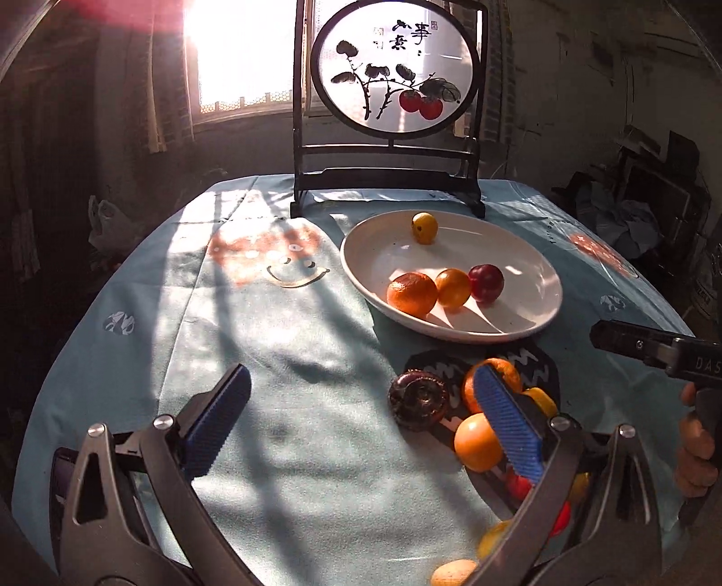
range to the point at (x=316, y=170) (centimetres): 102.6
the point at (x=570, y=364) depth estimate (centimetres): 20.4
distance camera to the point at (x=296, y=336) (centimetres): 23.4
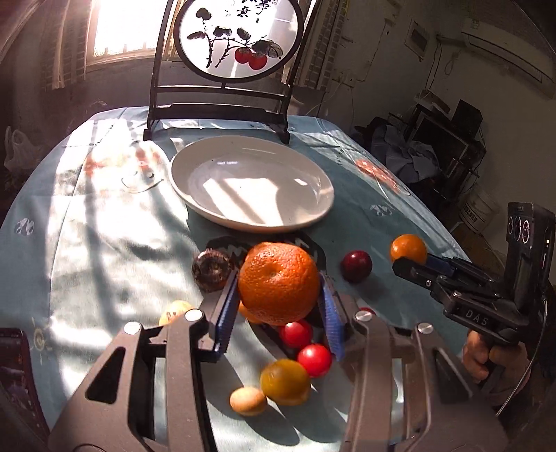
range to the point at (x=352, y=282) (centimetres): 24.4
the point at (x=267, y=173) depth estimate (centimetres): 37.2
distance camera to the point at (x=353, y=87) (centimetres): 114.7
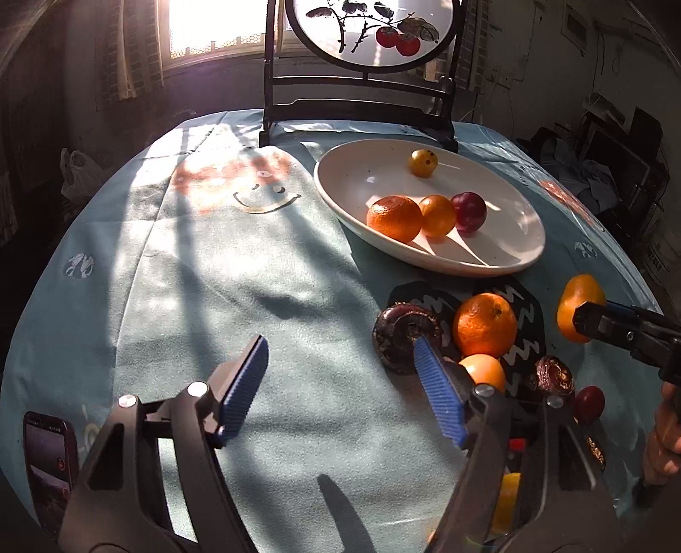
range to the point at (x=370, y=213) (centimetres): 20.2
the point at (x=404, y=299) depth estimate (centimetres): 17.7
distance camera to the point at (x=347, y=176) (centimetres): 28.8
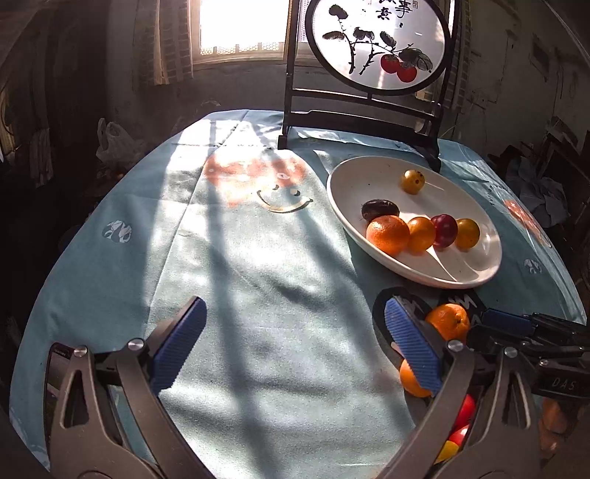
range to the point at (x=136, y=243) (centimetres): 20.7
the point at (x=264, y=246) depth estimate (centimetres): 22.7
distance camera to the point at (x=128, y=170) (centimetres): 84.3
